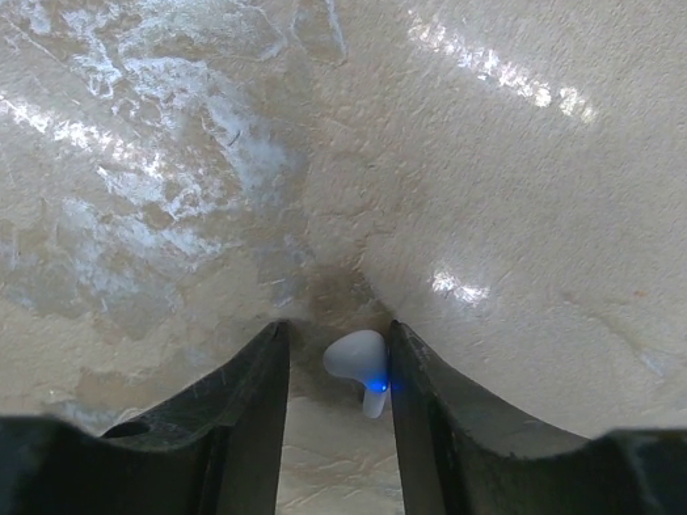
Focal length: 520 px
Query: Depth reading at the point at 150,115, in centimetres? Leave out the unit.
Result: 12.9
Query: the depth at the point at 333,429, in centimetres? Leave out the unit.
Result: 16.4
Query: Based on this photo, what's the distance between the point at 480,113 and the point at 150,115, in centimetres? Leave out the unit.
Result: 8.2
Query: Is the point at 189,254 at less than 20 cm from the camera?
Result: Yes
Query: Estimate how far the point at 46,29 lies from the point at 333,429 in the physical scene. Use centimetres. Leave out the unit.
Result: 13.5
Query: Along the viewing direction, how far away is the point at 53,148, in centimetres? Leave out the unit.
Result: 13.2
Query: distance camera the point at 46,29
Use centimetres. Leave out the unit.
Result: 12.2
